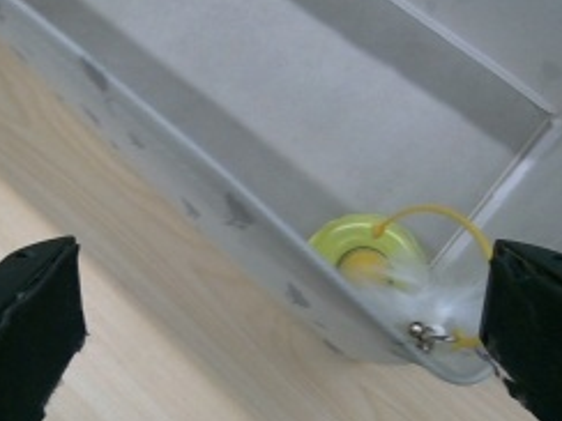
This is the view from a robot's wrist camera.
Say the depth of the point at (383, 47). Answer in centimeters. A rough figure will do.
Around 46 centimeters.

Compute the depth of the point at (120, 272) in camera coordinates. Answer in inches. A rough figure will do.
I'd say 16 inches.

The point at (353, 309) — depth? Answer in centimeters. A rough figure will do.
21 centimeters, roughly.

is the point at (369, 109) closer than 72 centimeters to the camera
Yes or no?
yes

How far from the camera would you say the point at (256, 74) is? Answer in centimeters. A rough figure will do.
It's 45 centimeters away.

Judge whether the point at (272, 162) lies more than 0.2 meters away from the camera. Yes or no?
yes

